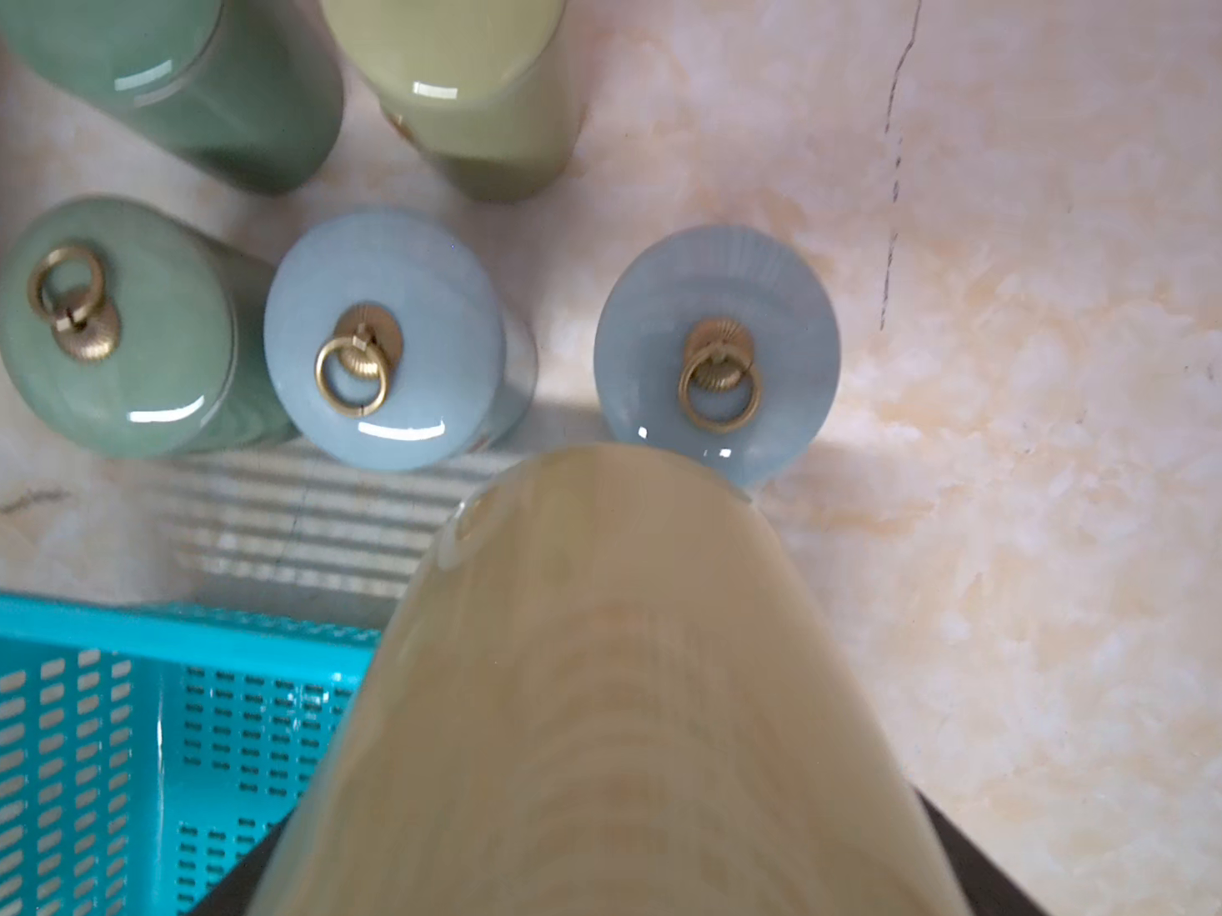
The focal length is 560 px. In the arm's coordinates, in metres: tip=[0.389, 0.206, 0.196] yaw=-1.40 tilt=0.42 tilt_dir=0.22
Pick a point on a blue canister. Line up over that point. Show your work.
Blue canister: at (719, 327)
Going straight down, the gripper lands at: (609, 587)
Error right in the image ≈ 0.034 m
Error up in the image ≈ 0.096 m
Image right, in the arm's axes = (cos(yaw), sin(yaw)) = (cos(-1.40), sin(-1.40)) = (0.170, -0.985)
Image up, in the arm's axes = (-sin(yaw), cos(yaw)) = (0.985, 0.170)
Move = error right × image right + error up × image up = 0.034 × (0.170, -0.985) + 0.096 × (0.985, 0.170) = (0.100, -0.017) m
New position = tip + move = (0.389, 0.206) + (0.100, -0.017) = (0.489, 0.189) m
Length of the move = √(0.100² + (-0.017)²) = 0.101 m
Lined up to begin with (within 0.02 m)? 0.101 ≥ 0.02, so no
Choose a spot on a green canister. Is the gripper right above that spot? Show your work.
Green canister: at (213, 74)
Going straight down, the gripper lands at: (609, 587)
Error right in the image ≈ -0.136 m
Error up in the image ≈ 0.180 m
Image right, in the arm's axes = (cos(yaw), sin(yaw)) = (cos(-1.40), sin(-1.40)) = (0.170, -0.985)
Image up, in the arm's axes = (-sin(yaw), cos(yaw)) = (0.985, 0.170)
Move = error right × image right + error up × image up = -0.136 × (0.170, -0.985) + 0.180 × (0.985, 0.170) = (0.154, 0.165) m
New position = tip + move = (0.389, 0.206) + (0.154, 0.165) = (0.543, 0.371) m
Length of the move = √(0.154² + 0.165²) = 0.226 m
Lined up (within 0.02 m)? 0.226 ≥ 0.02, so no
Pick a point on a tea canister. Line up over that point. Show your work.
Tea canister: at (130, 307)
Going straight down, the gripper lands at: (609, 587)
Error right in the image ≈ -0.157 m
Error up in the image ≈ 0.103 m
Image right, in the arm's axes = (cos(yaw), sin(yaw)) = (cos(-1.40), sin(-1.40)) = (0.170, -0.985)
Image up, in the arm's axes = (-sin(yaw), cos(yaw)) = (0.985, 0.170)
Move = error right × image right + error up × image up = -0.157 × (0.170, -0.985) + 0.103 × (0.985, 0.170) = (0.075, 0.172) m
New position = tip + move = (0.389, 0.206) + (0.075, 0.172) = (0.464, 0.378) m
Length of the move = √(0.075² + 0.172²) = 0.188 m
Lined up to begin with (within 0.02 m)? 0.188 ≥ 0.02, so no
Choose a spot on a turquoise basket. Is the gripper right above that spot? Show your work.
Turquoise basket: at (52, 762)
Going straight down, the gripper lands at: (609, 587)
Error right in the image ≈ -0.246 m
Error up in the image ≈ -0.068 m
Image right, in the arm's axes = (cos(yaw), sin(yaw)) = (cos(-1.40), sin(-1.40)) = (0.170, -0.985)
Image up, in the arm's axes = (-sin(yaw), cos(yaw)) = (0.985, 0.170)
Move = error right × image right + error up × image up = -0.246 × (0.170, -0.985) + (-0.068) × (0.985, 0.170) = (-0.109, 0.231) m
New position = tip + move = (0.389, 0.206) + (-0.109, 0.231) = (0.280, 0.437) m
Length of the move = √((-0.109)² + 0.231²) = 0.255 m
Lined up (within 0.02 m)? 0.255 ≥ 0.02, so no
